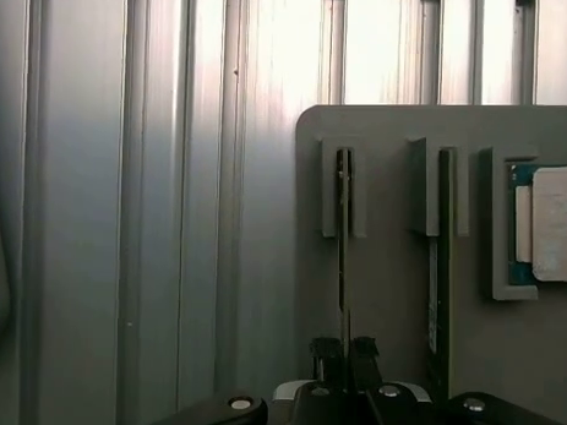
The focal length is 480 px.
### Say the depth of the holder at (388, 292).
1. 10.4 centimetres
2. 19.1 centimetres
2.

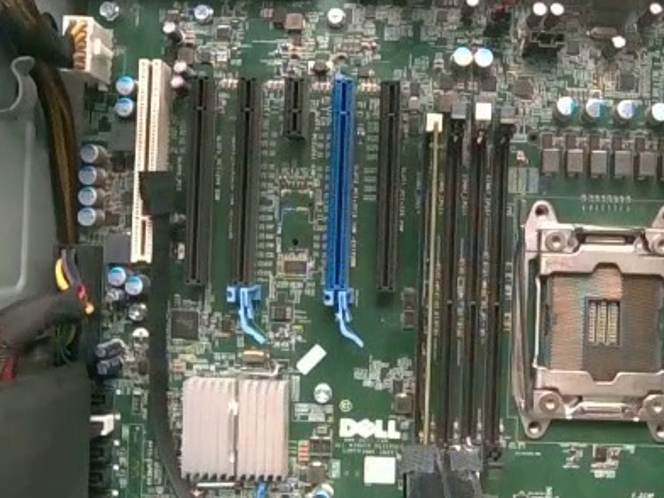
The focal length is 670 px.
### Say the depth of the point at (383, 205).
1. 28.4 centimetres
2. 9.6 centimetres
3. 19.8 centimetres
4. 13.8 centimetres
1.

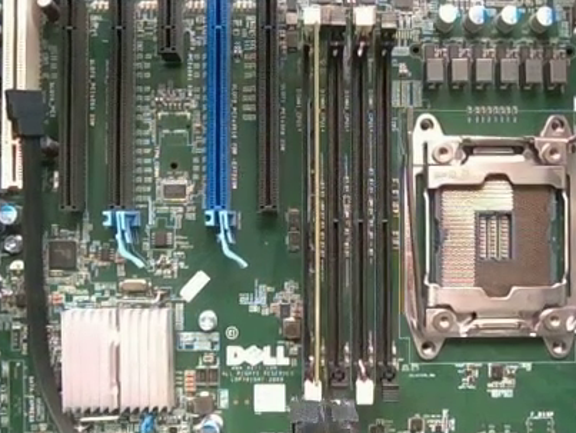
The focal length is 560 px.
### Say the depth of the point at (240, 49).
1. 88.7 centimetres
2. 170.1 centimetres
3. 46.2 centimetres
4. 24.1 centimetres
4.

